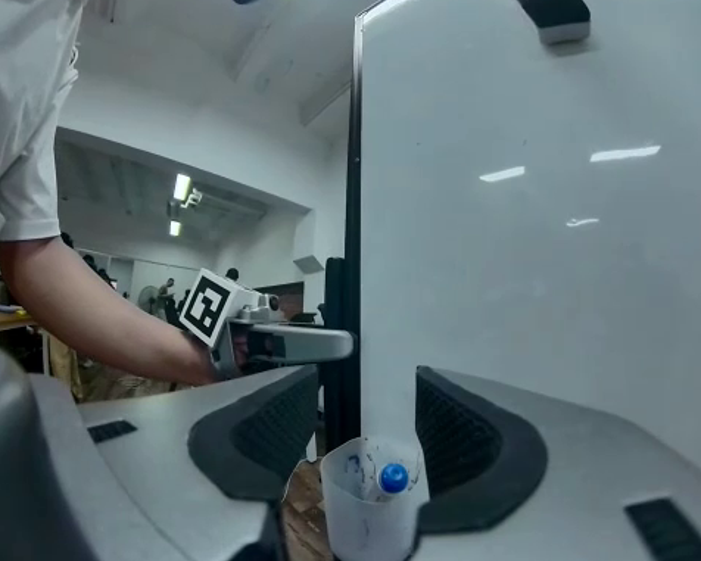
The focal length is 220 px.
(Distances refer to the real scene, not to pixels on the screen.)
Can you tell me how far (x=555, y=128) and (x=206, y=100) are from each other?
262.8 cm

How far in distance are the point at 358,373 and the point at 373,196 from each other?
0.19 m

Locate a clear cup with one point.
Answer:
(368, 504)

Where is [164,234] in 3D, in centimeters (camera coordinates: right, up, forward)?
(-501.4, 110.5, 493.5)

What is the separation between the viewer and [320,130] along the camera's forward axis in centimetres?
232.3

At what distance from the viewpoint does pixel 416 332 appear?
0.19 m

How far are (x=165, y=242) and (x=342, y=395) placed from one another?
22.846 ft

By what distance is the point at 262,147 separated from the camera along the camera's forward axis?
194.1 cm

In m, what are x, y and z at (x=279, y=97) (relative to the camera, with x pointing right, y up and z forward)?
(-0.858, 2.061, 2.001)

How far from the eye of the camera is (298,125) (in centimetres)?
218.8

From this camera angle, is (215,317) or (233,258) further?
(233,258)

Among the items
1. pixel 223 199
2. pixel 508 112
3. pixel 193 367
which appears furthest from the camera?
pixel 223 199

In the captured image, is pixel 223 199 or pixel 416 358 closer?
pixel 416 358

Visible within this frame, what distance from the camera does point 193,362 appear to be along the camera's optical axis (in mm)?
201

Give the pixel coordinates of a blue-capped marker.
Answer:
(393, 479)

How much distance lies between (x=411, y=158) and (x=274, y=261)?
334.3cm

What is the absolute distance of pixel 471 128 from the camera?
158mm

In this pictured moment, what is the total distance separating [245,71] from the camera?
1520mm

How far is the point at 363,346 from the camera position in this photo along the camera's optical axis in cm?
22.0
